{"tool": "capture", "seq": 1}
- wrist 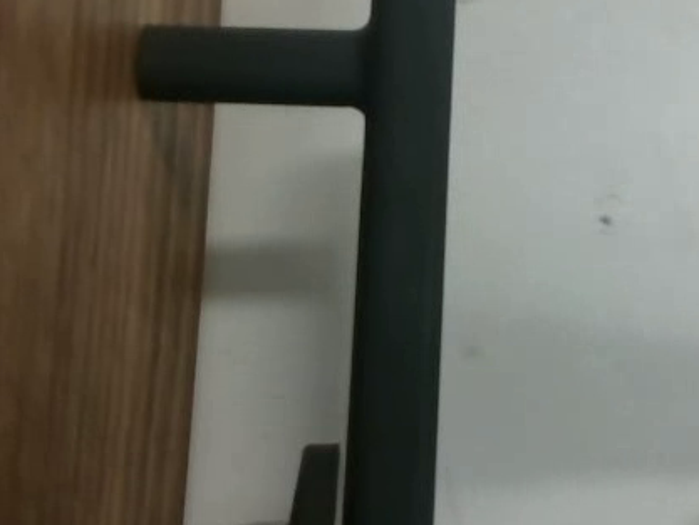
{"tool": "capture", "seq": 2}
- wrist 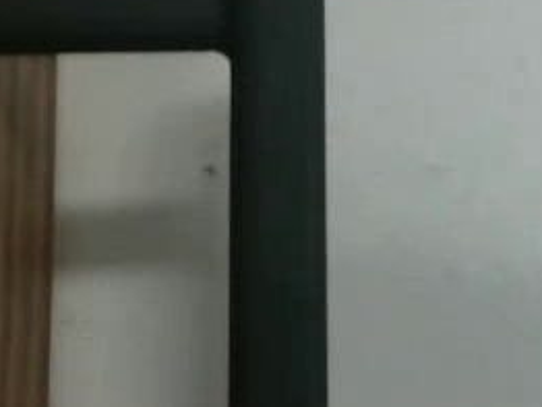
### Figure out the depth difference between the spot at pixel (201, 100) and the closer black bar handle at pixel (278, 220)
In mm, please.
117

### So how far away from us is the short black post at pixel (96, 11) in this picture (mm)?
174

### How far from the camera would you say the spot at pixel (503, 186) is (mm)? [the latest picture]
260

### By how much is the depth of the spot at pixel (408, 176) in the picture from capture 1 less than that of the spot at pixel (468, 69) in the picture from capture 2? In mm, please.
115

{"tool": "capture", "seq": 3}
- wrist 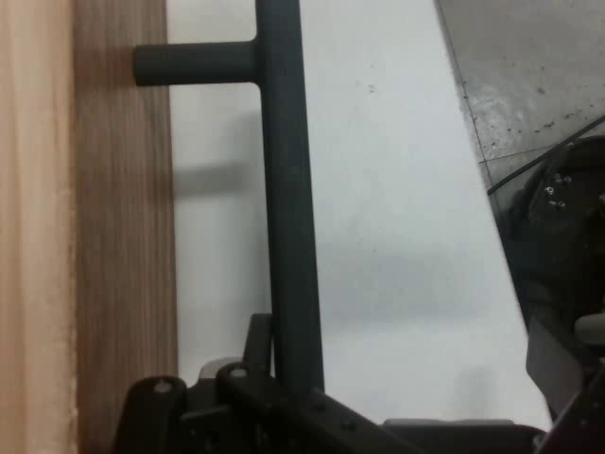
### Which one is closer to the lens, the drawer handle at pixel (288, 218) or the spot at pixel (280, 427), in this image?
spot at pixel (280, 427)

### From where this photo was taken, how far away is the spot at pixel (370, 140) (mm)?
257

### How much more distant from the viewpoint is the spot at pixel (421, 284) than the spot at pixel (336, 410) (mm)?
141

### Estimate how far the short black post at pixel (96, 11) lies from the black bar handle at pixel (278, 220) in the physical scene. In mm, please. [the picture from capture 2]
44

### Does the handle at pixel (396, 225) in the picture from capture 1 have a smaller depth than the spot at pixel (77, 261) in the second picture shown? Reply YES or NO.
YES

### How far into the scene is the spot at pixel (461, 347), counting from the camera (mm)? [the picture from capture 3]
244

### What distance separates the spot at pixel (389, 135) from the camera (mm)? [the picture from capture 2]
263

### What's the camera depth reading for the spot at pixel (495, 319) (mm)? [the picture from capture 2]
255

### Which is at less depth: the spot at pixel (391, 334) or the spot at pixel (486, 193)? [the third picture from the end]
spot at pixel (391, 334)

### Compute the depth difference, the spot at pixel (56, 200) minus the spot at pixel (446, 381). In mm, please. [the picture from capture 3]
-134

